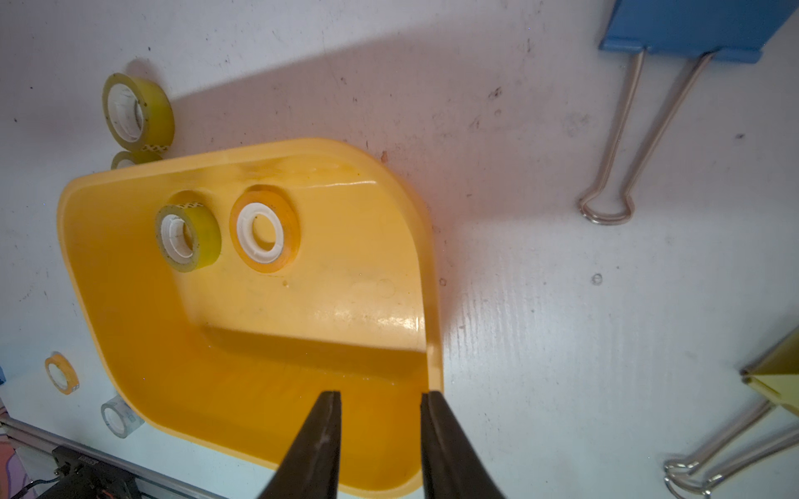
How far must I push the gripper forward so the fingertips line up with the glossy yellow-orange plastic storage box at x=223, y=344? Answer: 125 mm.
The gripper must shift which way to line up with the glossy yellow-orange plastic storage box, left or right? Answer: Left.
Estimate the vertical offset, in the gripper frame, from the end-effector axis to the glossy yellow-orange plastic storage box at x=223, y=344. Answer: 95 mm down.
